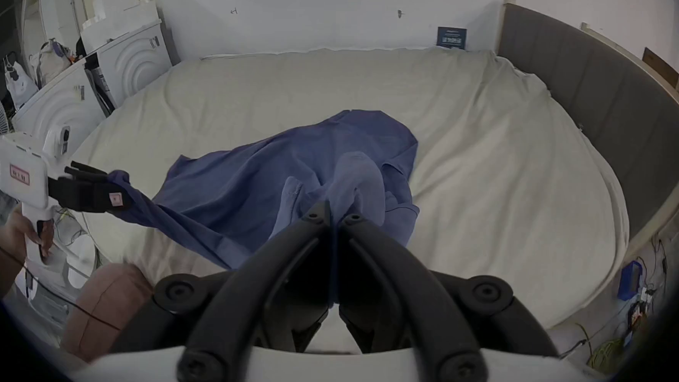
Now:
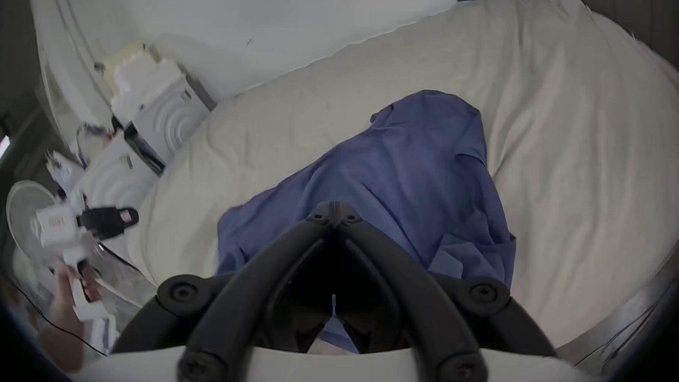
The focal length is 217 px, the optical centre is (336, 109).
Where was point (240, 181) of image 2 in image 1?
[190, 144]
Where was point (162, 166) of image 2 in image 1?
[112, 107]
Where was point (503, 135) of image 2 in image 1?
[430, 169]
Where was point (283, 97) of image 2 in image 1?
[249, 76]
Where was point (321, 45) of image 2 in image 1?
[299, 39]
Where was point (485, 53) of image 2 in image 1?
[440, 99]
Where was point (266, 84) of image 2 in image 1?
[235, 58]
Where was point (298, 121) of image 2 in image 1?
[258, 104]
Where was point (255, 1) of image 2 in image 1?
out of view
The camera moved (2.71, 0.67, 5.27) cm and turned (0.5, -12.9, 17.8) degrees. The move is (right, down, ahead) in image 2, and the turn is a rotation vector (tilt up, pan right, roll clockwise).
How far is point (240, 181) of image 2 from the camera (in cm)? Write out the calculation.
Same point in image 1: (190, 144)
Lens distortion: too large to triangulate
Depth by eye: about 54.4 cm
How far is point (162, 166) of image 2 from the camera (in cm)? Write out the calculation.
Same point in image 1: (112, 107)
Lens distortion: too large to triangulate
Depth by eye: about 105.1 cm
